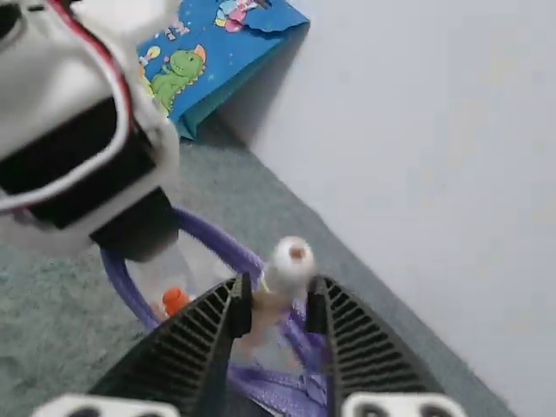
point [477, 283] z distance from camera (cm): 45
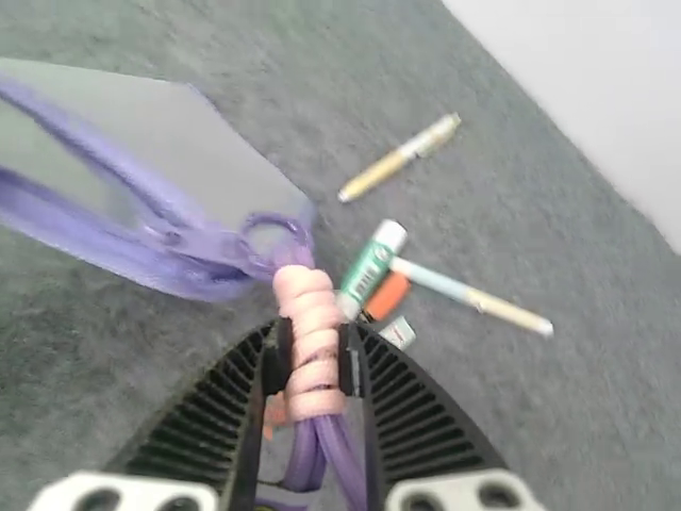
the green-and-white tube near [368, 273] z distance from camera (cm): 32
